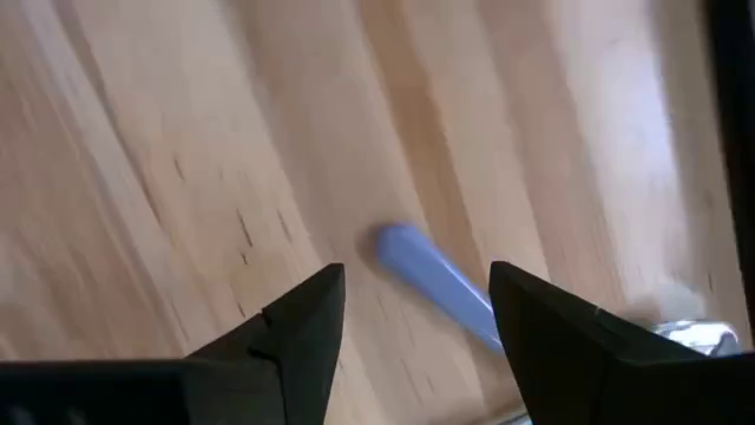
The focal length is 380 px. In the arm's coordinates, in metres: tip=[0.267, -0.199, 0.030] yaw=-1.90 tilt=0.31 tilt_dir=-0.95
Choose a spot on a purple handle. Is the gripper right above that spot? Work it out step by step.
Purple handle: at (435, 287)
Where the gripper would land: (390, 248)
Gap right in the picture ≈ 0.020 m
Gap up in the picture ≈ -0.018 m
Picture right, in the arm's axes = (cos(yaw), sin(yaw)) = (cos(-1.90), sin(-1.90)) = (-0.323, -0.946)
Picture up, in the arm's axes = (-sin(yaw), cos(yaw)) = (0.946, -0.323)
Move = gap right × picture right + gap up × picture up = 0.020 × (-0.323, -0.946) + (-0.018) × (0.946, -0.323) = (-0.023, -0.013) m
New position = tip + move = (0.267, -0.199) + (-0.023, -0.013) = (0.244, -0.212) m
Distance to move = √((-0.023)² + (-0.013)²) = 0.026 m
Lined up (within 0.02 m)? 0.026 ≥ 0.02, so no
